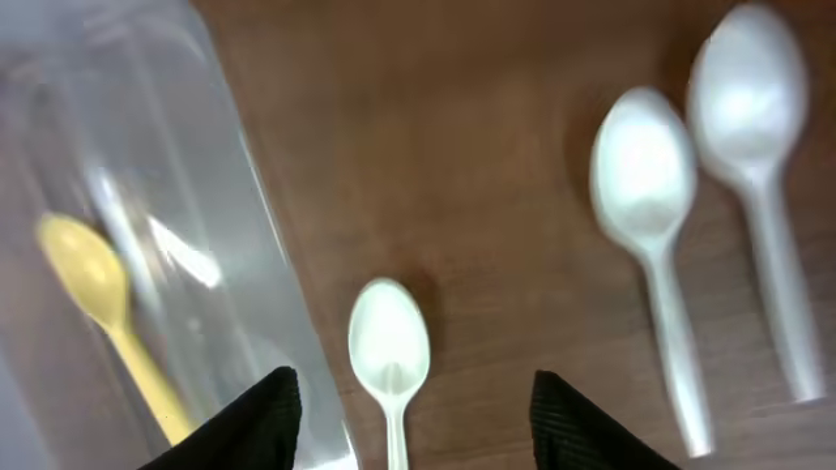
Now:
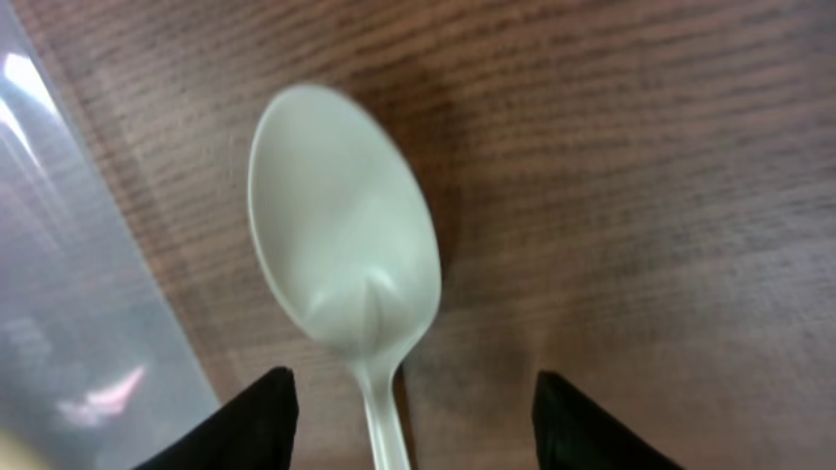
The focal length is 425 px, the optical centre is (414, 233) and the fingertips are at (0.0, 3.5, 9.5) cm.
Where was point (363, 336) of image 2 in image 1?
[391, 386]
